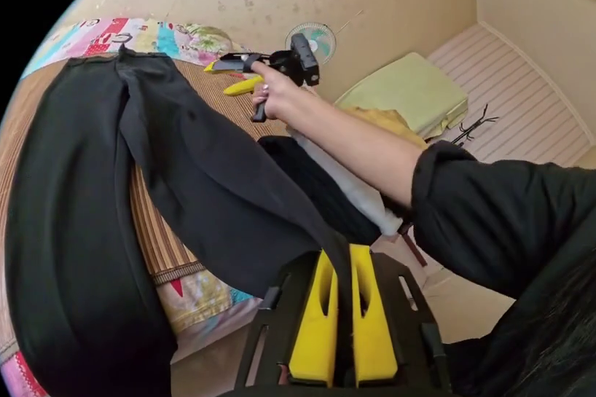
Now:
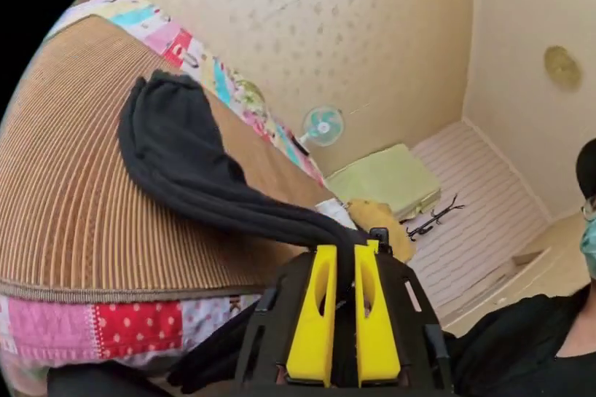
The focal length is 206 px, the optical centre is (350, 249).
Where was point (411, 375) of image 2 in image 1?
on the gripper
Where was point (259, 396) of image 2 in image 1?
on the gripper
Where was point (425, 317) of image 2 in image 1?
on the gripper
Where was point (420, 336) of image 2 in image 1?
on the gripper
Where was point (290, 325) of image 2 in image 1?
on the gripper
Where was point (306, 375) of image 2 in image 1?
on the gripper
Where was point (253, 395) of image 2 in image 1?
on the gripper
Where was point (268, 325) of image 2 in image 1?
on the gripper
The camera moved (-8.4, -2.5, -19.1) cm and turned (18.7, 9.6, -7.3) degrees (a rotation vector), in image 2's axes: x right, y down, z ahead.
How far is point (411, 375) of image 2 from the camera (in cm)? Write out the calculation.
Same point in image 1: it moves with the camera, so can't triangulate
Depth by eye ≈ 6.0 cm
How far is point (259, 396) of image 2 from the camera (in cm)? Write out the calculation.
Same point in image 1: it moves with the camera, so can't triangulate
Depth by eye ≈ 4.6 cm
